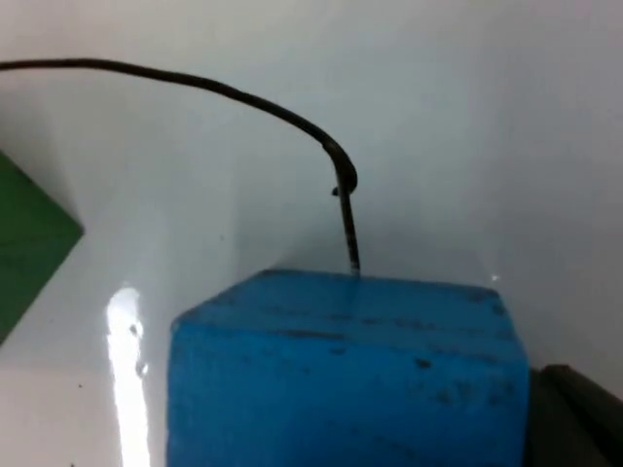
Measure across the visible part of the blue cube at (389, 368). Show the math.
True size ≈ 5.2 cm
Opposite edges: (168, 368), (529, 368)
Apparent size = 529 − 168 = 361 px
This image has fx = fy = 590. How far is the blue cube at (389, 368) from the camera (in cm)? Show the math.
Distance from the camera = focal length × true size / apparent size = 590 × 5.2 / 361 = 8.5 cm
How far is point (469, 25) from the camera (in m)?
0.115
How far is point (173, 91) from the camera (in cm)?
13.2
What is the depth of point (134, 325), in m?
0.142
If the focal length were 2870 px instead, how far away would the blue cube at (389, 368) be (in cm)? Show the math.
Distance from the camera = focal length × true size / apparent size = 2870 × 5.2 / 361 = 41.3 cm
